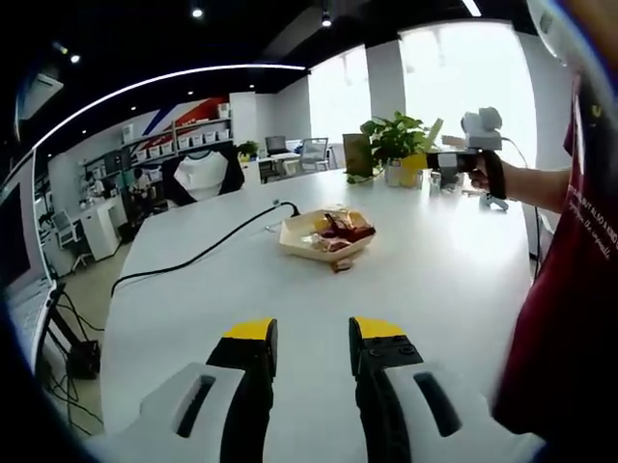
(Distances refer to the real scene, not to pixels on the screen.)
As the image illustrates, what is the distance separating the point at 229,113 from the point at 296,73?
178.3 centimetres

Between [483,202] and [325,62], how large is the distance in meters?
3.763

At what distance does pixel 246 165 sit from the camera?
260.3cm

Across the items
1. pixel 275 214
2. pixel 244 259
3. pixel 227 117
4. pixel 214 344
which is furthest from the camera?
pixel 227 117

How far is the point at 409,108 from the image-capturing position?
207.1 centimetres

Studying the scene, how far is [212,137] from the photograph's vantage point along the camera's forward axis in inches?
150.35

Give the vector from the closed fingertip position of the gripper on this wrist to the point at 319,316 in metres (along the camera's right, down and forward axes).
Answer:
(0.008, 0.069, 0.134)

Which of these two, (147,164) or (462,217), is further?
(147,164)

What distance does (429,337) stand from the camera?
7.93 inches

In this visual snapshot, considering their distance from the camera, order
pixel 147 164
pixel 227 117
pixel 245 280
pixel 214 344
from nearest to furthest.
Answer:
pixel 214 344 < pixel 245 280 < pixel 147 164 < pixel 227 117

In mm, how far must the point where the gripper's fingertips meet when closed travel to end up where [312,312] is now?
158

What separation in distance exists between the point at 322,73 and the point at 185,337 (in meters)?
4.263

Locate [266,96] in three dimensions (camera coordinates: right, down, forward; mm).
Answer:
(-1272, -3448, 4369)

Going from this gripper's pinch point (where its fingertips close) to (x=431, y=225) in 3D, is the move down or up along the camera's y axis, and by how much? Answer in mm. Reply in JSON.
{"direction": "up", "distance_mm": 62}

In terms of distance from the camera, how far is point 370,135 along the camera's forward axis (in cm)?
90.2

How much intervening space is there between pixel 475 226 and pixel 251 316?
24.20 inches

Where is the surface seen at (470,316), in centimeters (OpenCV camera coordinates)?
(22.6, 12.7, 21.0)

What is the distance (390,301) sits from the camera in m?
0.272

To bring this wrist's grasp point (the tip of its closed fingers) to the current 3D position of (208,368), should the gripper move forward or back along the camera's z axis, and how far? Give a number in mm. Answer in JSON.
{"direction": "back", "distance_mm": 72}

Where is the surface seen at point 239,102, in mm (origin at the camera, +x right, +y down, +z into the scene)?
(-1795, -3034, 3941)

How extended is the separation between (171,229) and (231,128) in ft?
14.283

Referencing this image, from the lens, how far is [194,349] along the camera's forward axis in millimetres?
198

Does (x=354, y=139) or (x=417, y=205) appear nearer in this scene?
(x=417, y=205)

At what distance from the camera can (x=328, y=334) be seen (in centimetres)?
23.1

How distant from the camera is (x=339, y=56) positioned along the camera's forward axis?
100.46 inches

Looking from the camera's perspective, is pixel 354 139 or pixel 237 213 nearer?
pixel 237 213

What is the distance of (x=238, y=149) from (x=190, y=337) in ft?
10.292
